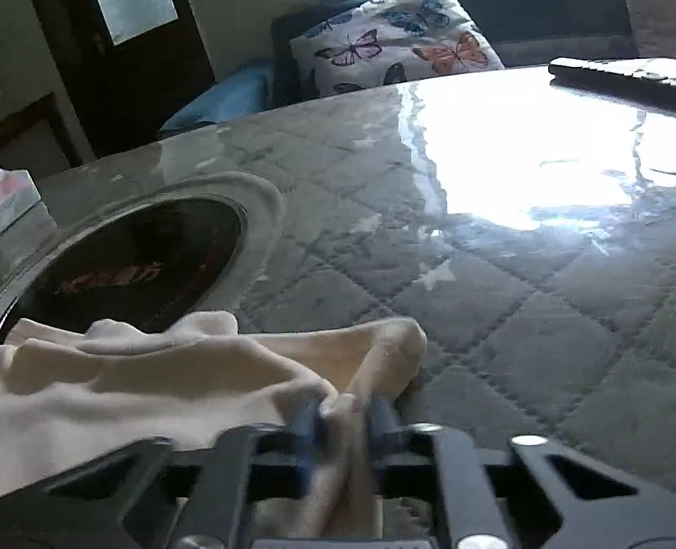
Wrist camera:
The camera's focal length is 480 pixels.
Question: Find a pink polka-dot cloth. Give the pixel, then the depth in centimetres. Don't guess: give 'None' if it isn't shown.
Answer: None

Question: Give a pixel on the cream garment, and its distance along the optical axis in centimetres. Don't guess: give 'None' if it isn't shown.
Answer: (132, 386), 18.4 centimeters

